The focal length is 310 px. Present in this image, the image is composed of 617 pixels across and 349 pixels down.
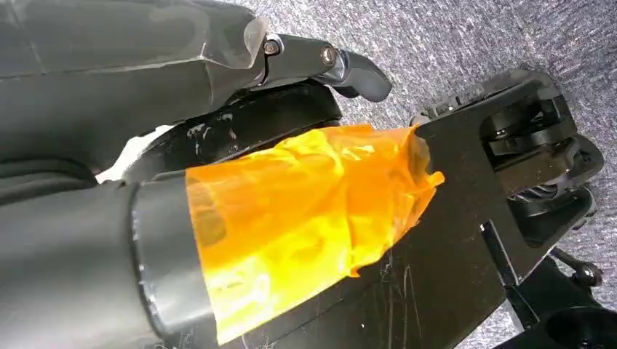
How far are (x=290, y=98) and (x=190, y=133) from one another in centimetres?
3.3

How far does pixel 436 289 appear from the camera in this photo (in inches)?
4.13

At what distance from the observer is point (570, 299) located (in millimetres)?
202

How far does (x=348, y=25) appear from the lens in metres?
0.482

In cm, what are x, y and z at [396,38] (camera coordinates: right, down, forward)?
(11.9, -20.0, 44.9)

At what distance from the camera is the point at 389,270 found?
0.328 ft

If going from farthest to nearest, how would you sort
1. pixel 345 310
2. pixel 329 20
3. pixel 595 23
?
1. pixel 329 20
2. pixel 595 23
3. pixel 345 310

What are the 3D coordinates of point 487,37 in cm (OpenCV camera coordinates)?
(21.8, -17.5, 38.8)

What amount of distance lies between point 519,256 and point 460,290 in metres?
0.033

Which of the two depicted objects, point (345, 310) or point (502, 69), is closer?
point (345, 310)

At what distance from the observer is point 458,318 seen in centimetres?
10.6

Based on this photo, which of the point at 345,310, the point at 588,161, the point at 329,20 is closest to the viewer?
the point at 345,310

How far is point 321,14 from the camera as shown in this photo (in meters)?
0.500

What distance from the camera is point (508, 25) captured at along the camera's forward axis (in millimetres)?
372

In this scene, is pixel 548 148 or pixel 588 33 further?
pixel 588 33

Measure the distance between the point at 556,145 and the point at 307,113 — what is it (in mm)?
108

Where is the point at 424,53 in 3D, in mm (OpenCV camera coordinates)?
(155, -172, 435)

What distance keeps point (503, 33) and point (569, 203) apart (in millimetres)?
320

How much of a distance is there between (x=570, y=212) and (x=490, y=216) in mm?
53

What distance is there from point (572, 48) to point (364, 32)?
0.850 ft

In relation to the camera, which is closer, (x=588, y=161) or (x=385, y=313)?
(x=385, y=313)

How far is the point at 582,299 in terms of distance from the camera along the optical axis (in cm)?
20.1

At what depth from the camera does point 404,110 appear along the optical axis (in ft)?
1.571
